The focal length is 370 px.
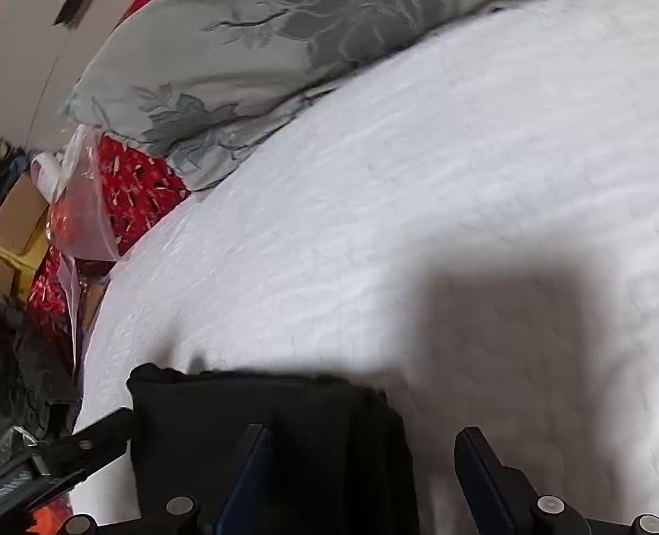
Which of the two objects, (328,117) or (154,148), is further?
(154,148)

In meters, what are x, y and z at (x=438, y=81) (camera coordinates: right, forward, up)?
(0.079, 0.252, 0.147)

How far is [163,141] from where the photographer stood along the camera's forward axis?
45.4 centimetres

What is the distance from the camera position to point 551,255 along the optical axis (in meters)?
0.135

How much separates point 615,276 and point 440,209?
0.096 meters

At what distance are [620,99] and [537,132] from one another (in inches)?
2.26

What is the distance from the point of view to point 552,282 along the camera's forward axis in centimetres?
13.0

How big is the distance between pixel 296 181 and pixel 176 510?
27.1cm

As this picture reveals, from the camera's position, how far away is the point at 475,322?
0.145 meters

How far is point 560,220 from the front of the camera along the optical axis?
13.9cm

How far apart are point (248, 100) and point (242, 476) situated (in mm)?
417

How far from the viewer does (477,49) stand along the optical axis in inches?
9.69

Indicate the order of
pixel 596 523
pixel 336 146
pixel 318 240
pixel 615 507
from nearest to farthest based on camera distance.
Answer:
pixel 596 523 → pixel 615 507 → pixel 318 240 → pixel 336 146

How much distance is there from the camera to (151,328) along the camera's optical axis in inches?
15.31

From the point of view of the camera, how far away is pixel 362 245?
0.212 meters

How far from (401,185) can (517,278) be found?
0.098 metres

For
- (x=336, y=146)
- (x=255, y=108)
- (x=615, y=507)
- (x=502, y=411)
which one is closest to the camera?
(x=615, y=507)

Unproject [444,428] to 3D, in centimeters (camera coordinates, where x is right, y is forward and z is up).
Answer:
(4.5, 13.1, -6.2)

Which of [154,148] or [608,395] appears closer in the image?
[608,395]

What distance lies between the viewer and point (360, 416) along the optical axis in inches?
4.88

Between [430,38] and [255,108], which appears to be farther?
[255,108]

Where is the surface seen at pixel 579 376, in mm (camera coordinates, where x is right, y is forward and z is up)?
(89, 106, -35)

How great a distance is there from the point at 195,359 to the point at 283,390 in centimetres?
15.9
